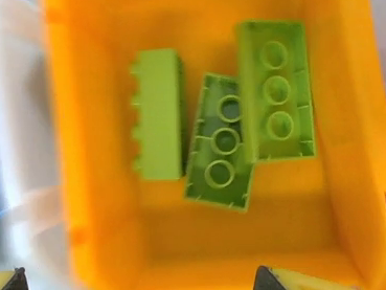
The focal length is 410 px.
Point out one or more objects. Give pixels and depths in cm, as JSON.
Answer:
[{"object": "orange bin", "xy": [75, 146], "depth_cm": 15.8}]

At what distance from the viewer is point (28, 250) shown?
0.520ft

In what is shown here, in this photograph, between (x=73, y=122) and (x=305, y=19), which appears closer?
(x=73, y=122)

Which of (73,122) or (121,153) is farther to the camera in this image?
(121,153)

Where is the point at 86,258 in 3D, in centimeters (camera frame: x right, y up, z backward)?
(-4.1, -4.4, -15.6)

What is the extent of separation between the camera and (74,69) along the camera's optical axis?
6.47 inches

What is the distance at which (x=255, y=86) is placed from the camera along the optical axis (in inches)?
7.71

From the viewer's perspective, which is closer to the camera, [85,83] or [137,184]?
[85,83]

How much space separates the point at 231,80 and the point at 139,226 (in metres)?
0.091

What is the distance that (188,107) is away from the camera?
0.222 meters

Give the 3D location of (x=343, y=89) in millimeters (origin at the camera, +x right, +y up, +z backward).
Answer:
(55, 20, -159)

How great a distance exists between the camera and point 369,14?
148mm

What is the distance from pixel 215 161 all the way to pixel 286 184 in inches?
1.69

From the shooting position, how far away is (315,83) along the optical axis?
197mm

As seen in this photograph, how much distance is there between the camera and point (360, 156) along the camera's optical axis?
0.516 ft

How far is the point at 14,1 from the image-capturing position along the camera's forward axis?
18.2cm

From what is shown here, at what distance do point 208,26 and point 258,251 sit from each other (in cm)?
12.1

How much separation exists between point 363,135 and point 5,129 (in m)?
0.135
